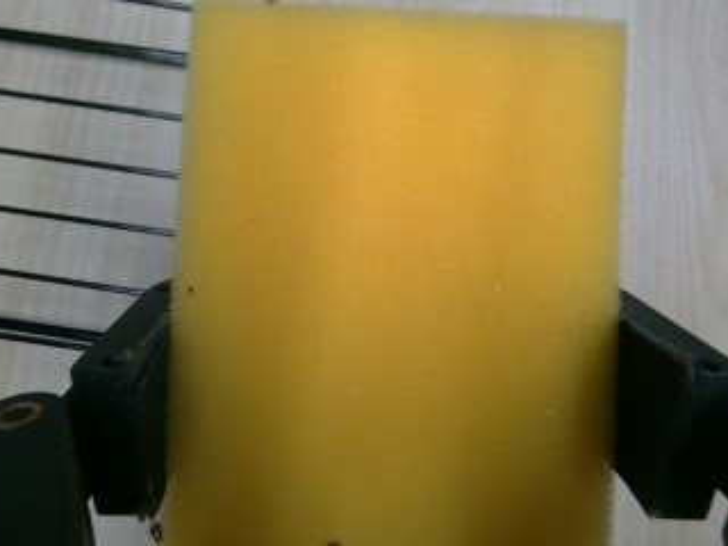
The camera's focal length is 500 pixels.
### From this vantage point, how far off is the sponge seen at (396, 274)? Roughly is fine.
Approx. 7 centimeters.

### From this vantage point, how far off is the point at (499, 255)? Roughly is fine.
Approx. 7 centimeters.

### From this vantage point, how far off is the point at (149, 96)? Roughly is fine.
Approx. 18 centimeters.

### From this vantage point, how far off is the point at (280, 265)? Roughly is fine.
Approx. 7 centimeters.

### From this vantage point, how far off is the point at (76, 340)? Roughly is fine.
Approx. 17 centimeters.

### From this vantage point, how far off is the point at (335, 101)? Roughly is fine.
Approx. 7 centimeters.

